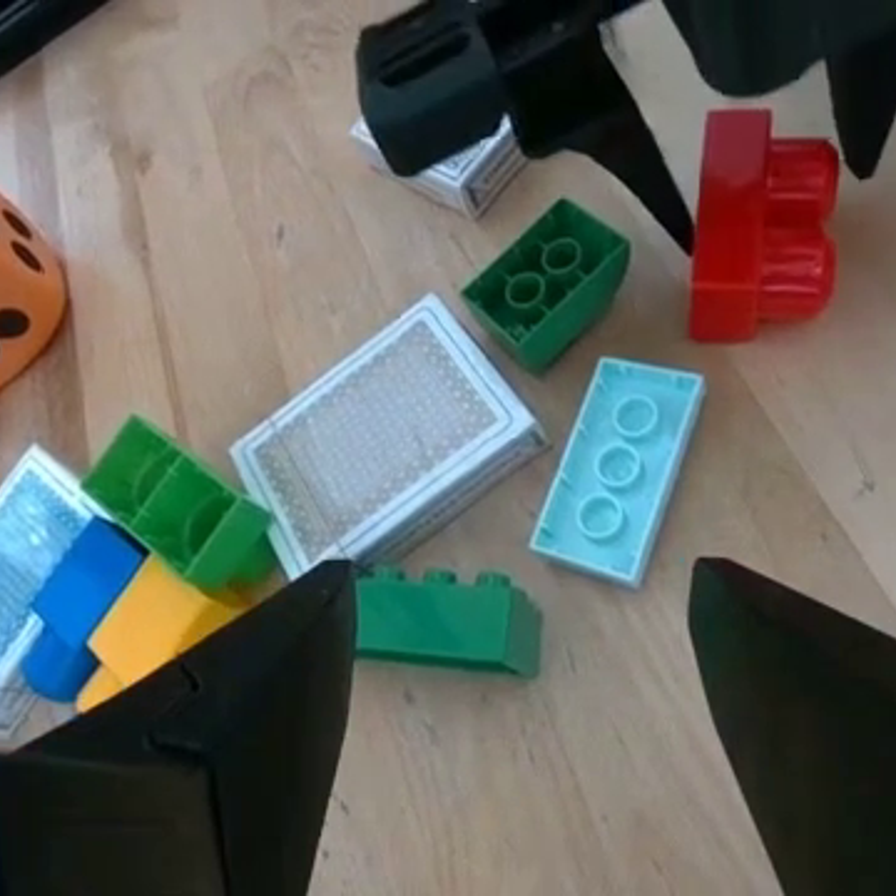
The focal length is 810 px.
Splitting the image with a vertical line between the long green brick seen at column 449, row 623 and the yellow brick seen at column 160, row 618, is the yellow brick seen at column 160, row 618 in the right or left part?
left
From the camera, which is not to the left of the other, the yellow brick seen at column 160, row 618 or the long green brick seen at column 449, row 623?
the long green brick
